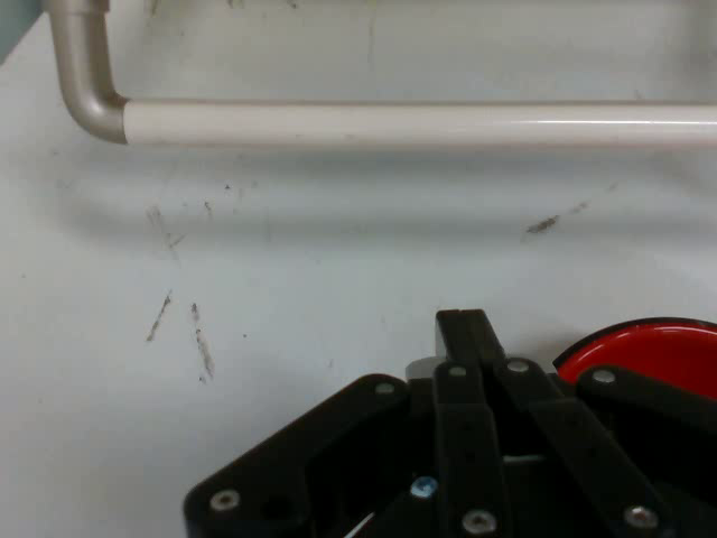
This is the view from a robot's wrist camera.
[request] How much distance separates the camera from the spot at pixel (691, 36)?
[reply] 442 millimeters
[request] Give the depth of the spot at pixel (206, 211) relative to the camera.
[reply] 373 millimeters
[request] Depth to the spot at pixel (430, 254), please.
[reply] 361 millimeters
